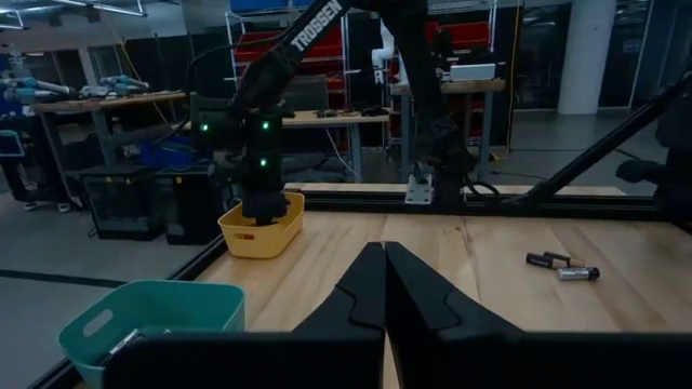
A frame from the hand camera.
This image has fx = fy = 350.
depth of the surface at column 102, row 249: 2499 millimetres.
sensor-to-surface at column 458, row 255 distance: 516 millimetres.
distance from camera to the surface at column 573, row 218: 613 millimetres.
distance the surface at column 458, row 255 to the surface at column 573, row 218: 259 millimetres.
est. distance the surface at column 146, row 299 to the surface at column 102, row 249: 2628 millimetres.
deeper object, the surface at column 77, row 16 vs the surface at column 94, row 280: The surface at column 77, row 16.
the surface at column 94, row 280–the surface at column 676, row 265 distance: 2593 millimetres.
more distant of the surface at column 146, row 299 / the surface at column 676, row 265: The surface at column 676, row 265.
